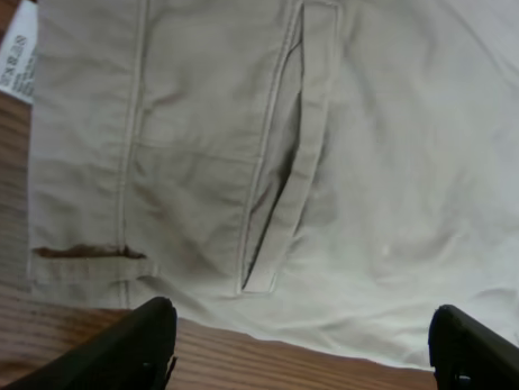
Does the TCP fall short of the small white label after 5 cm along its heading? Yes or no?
Yes
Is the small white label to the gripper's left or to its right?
Left
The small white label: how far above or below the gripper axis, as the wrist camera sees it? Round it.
Up 5 cm
